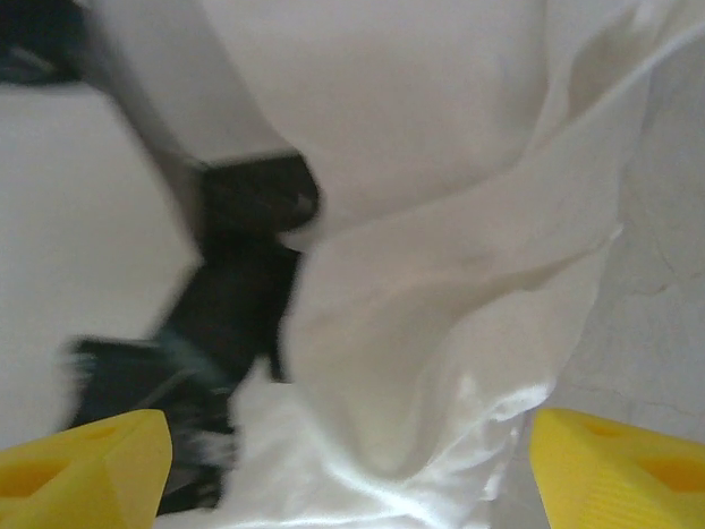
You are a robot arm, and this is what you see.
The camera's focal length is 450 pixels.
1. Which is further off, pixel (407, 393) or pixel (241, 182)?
pixel (407, 393)
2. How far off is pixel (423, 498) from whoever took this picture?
186 millimetres
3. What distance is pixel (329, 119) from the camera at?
174 millimetres
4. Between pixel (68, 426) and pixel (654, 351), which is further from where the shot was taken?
pixel (654, 351)
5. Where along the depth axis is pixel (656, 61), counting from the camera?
205 millimetres
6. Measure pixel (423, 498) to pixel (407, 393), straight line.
44 millimetres
